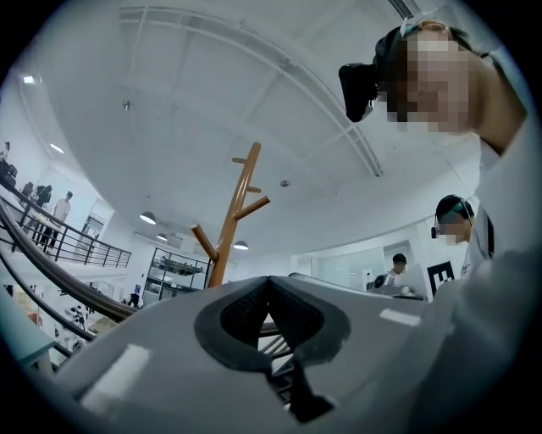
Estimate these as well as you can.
### I wonder if the spot at x=300, y=204 is further away from the camera than the spot at x=257, y=251. (Y/N)
N

### Which of the spot at x=376, y=203 and the spot at x=269, y=242 is the camera farther from? Use a full sentence.
For the spot at x=376, y=203 versus the spot at x=269, y=242, the deeper object is the spot at x=269, y=242.

### What's the as-the-crow-flies distance from the spot at x=353, y=259 to the spot at x=376, y=203? Use a full sentence.
The spot at x=353, y=259 and the spot at x=376, y=203 sit about 2.46 m from each other.

